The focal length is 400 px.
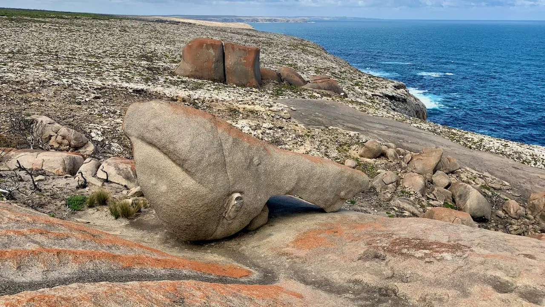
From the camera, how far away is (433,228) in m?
10.2

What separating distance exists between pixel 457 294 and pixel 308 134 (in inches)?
662

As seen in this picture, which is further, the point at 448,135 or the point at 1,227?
the point at 448,135

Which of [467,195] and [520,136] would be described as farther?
[520,136]

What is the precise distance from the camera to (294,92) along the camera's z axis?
32.9 m

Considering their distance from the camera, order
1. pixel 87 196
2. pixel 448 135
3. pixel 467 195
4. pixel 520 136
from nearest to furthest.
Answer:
pixel 87 196 → pixel 467 195 → pixel 448 135 → pixel 520 136

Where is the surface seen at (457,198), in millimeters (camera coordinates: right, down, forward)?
(8713, 2120, 18672)

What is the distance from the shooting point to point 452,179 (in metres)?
20.8

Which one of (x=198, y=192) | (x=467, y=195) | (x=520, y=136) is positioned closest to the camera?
(x=198, y=192)

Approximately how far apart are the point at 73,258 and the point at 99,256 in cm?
47

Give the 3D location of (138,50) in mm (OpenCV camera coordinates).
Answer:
(-13510, -10341, 39781)

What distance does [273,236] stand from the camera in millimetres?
11055

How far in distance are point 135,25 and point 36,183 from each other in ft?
175

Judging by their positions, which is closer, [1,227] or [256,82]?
[1,227]

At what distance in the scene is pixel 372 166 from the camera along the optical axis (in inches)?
837

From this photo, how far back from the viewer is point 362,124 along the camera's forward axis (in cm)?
2639

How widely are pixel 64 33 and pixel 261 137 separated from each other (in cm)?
3363

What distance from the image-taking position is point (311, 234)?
10.8 metres

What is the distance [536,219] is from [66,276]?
19622mm

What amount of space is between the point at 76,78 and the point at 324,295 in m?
24.2

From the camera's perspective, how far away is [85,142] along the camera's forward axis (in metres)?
18.1

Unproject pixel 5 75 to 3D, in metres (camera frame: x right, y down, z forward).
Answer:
(-16.32, -4.78, 24.20)

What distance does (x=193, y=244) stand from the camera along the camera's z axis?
1112cm
